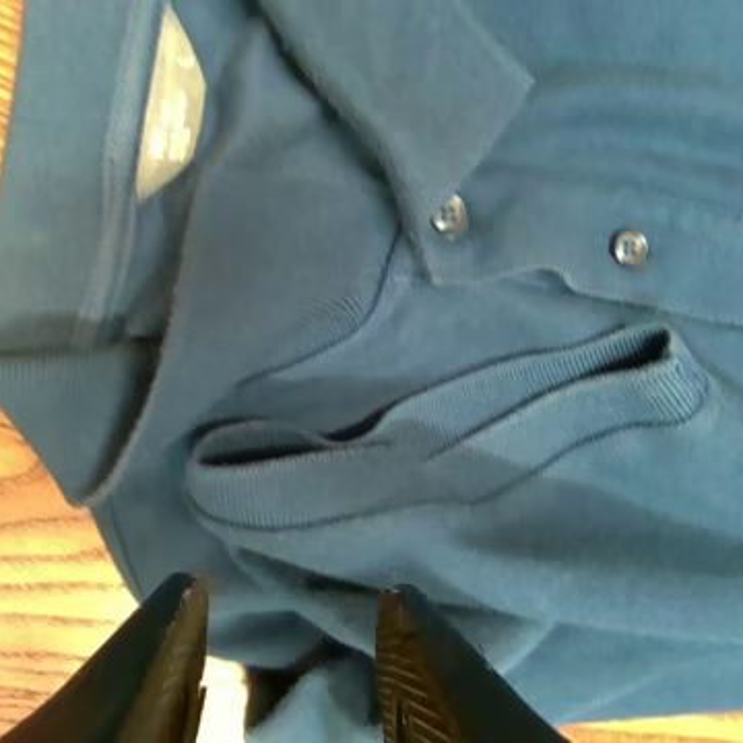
Which way, left or right, should the shirt fabric at x=351, y=403 be dragged across the image to reach the pale sewn-in tag?

left

Is the pale sewn-in tag to the left or right of the collar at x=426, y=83 in the image?

left

From the collar, is the shirt fabric at x=351, y=403 down or up in the frame?

down

The shirt fabric at x=351, y=403 remains still. In the picture, must the pale sewn-in tag travel down or up to get to it?

down

